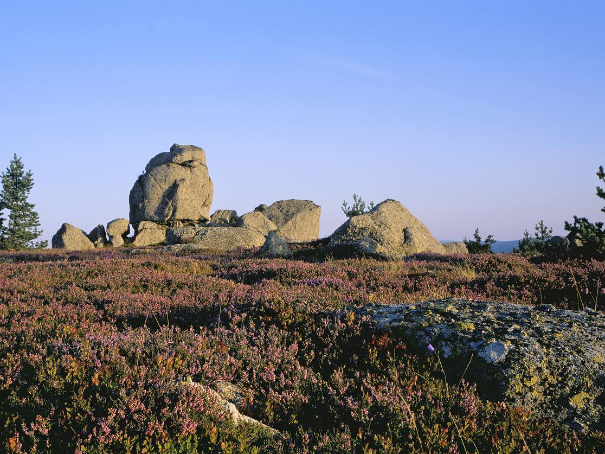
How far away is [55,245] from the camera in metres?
43.4

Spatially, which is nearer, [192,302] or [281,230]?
[192,302]

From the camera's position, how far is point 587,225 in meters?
18.4

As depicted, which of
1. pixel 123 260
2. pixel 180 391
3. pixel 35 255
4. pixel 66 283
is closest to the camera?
pixel 180 391

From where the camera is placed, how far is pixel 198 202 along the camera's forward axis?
161ft

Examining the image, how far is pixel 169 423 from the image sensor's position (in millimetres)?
3212

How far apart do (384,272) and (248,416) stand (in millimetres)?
7622

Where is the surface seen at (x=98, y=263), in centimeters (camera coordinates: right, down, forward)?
(-594, 106, 1337)

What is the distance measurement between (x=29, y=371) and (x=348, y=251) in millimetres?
14188

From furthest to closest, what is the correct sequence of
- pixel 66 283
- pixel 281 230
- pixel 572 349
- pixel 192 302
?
pixel 281 230 → pixel 66 283 → pixel 192 302 → pixel 572 349

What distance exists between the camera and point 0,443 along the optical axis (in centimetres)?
317

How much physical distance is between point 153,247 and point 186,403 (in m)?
28.0

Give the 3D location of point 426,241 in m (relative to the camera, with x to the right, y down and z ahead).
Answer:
(5.98, 0.71, 22.06)

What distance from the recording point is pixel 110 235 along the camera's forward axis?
45.6 metres

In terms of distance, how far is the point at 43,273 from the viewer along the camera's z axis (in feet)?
38.4

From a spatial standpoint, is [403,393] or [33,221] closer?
[403,393]

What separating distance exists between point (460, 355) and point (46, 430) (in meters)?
3.51

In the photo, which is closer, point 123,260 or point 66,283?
point 66,283

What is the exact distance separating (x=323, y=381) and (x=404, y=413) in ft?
2.91

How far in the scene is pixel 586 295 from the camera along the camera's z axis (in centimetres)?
886

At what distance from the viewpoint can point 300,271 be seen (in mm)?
10773

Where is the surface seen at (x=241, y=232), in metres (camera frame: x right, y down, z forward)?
(-4.11, 0.37, 30.90)

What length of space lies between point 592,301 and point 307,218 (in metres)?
37.3
